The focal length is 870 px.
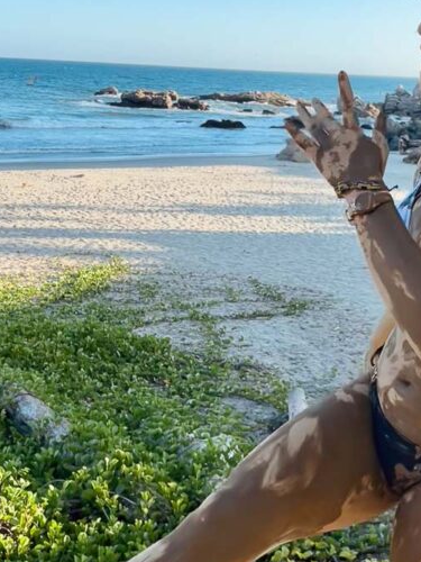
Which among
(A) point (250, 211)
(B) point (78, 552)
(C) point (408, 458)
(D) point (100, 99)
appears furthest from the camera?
(D) point (100, 99)

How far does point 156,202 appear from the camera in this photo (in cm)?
1645

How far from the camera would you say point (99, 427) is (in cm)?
510

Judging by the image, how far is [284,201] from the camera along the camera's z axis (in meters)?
17.3

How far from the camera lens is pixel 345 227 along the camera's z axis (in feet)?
47.4

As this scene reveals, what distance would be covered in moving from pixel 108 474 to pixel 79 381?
1696mm

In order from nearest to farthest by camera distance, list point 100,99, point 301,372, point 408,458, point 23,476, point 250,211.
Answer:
1. point 408,458
2. point 23,476
3. point 301,372
4. point 250,211
5. point 100,99

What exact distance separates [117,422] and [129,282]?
14.2 ft

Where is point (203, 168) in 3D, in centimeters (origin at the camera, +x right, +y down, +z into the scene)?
(-17, -308, 2380)

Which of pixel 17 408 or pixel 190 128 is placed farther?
pixel 190 128

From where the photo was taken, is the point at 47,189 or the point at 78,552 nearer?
the point at 78,552

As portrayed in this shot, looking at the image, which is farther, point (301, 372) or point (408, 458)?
point (301, 372)

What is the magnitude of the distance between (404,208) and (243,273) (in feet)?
28.0

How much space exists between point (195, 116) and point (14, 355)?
48200 mm

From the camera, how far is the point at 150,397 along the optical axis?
5.81 meters

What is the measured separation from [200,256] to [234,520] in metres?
9.73

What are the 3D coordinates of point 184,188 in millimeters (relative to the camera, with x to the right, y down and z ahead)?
(-549, -2016, 18992)

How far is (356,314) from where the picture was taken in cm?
849

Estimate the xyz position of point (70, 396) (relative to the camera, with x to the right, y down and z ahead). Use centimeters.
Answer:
(-92, 76, 588)

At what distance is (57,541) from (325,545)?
1.22 metres

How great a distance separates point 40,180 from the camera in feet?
64.5

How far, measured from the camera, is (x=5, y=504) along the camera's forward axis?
425cm

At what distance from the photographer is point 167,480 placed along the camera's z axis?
449 centimetres
